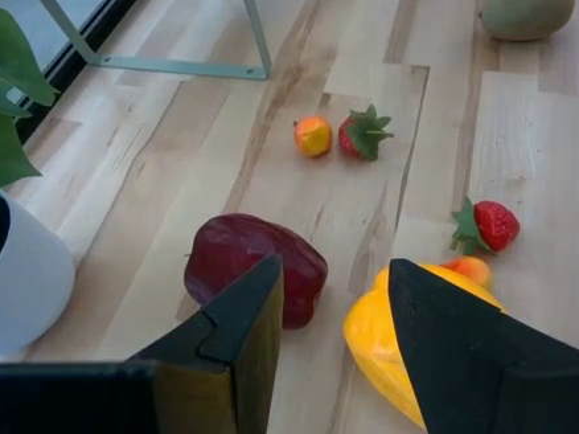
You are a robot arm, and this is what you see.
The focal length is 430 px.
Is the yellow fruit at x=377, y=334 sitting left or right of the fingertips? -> right
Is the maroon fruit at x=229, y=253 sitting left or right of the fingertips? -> left
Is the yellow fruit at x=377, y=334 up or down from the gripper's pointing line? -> down
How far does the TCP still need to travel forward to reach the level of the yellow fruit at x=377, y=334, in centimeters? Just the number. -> 7
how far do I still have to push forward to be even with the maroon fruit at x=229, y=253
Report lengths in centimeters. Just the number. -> 12
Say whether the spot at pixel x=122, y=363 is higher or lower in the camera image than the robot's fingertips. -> lower
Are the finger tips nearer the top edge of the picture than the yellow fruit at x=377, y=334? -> yes
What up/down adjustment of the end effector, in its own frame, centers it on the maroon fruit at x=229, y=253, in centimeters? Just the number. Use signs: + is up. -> -5
